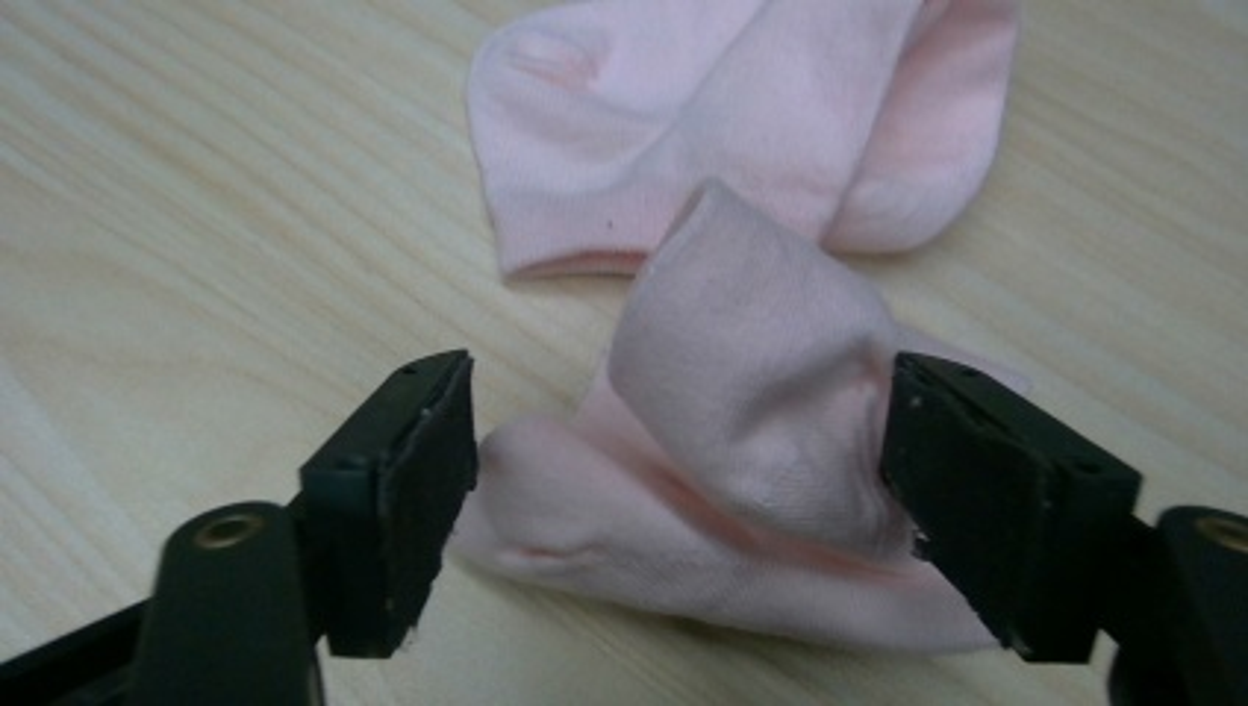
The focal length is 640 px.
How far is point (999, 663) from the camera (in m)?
0.124
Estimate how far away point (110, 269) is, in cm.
15.0
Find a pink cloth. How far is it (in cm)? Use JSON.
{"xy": [825, 101], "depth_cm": 14.1}
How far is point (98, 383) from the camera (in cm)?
14.1
